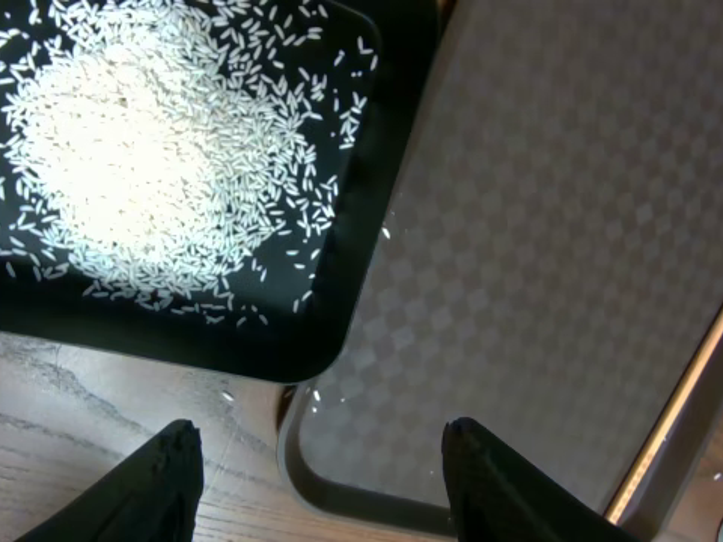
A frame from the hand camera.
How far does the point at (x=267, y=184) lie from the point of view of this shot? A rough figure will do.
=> ~0.23 m
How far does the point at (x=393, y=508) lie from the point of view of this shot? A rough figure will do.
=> ~0.30 m
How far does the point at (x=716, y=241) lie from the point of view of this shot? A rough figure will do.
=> ~0.35 m
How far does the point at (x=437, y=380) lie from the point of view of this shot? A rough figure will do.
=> ~0.29 m
